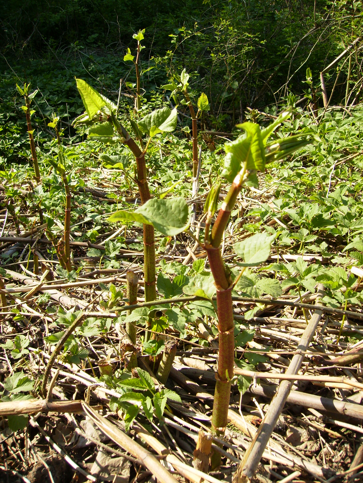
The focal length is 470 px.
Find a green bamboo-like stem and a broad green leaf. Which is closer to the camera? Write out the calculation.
Green bamboo-like stem: at (224, 315), depth ~ 66.9 cm
Broad green leaf: at (160, 215), depth ~ 58.9 cm
Depths: 58.9 < 66.9
Answer: broad green leaf
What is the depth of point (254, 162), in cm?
56.3
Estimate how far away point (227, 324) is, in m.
0.68
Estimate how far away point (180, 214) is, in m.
0.59
